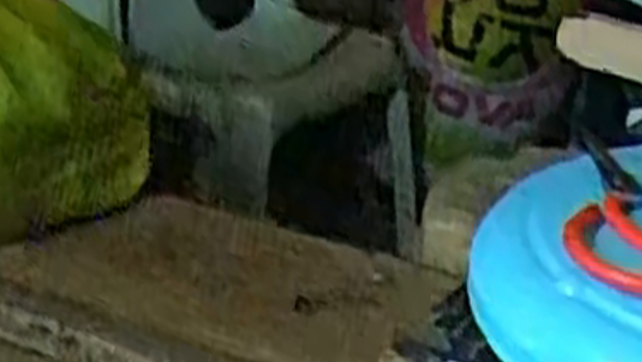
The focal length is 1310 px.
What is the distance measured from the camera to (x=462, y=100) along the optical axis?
2258 millimetres

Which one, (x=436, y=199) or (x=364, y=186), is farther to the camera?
(x=364, y=186)

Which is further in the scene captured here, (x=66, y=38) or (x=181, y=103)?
(x=181, y=103)

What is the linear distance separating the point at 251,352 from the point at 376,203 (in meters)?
1.073

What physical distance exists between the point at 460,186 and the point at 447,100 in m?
0.857

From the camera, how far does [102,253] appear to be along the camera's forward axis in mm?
1194

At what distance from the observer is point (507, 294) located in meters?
0.700

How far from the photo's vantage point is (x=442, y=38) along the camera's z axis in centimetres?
222.6

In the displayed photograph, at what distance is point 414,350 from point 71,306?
20.01 inches

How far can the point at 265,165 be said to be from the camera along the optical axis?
6.454 ft

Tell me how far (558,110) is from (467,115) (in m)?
0.174

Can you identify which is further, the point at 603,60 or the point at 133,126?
the point at 133,126

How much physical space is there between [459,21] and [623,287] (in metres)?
1.573

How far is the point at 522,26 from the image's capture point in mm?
2172

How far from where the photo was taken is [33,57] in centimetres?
121.9

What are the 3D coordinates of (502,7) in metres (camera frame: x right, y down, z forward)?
(0.299, -0.286, 2.152)

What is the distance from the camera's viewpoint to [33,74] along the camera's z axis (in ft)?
3.925

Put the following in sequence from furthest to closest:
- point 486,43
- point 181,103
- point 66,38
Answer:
point 486,43 → point 181,103 → point 66,38

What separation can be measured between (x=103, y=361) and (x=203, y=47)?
138.6cm

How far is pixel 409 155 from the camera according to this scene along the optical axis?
2210 millimetres

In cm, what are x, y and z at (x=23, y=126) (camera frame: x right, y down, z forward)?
(-26.2, -4.8, 115.8)

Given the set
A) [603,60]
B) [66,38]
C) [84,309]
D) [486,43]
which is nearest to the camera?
[603,60]

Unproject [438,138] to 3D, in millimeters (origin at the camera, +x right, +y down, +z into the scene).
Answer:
(204, -74, 2270)
